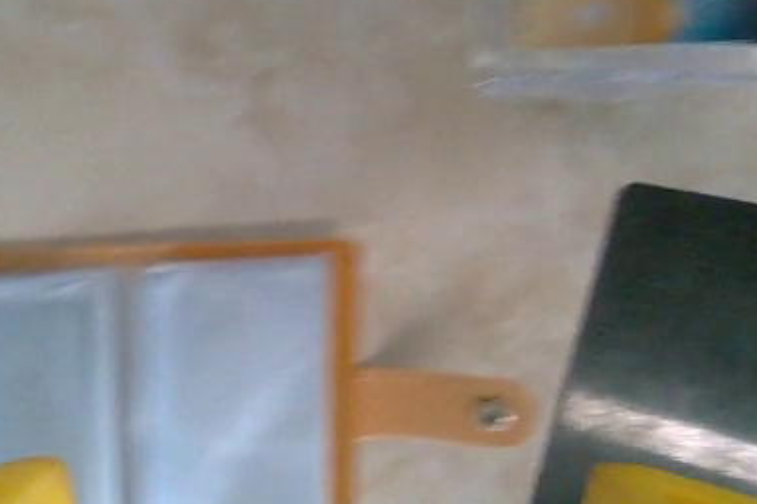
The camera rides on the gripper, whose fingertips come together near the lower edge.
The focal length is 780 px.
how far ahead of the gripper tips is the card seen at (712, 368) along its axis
Looking down the gripper's axis, the fingertips are behind the card seen at (712, 368) by 34 millimeters.
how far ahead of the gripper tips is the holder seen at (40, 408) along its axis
Looking down the gripper's axis, the fingertips are behind the holder seen at (40, 408) by 63 millimeters.
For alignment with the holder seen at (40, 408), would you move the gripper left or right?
In the photo, the holder seen at (40, 408) is found to the left of the gripper.
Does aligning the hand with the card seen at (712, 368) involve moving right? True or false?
true
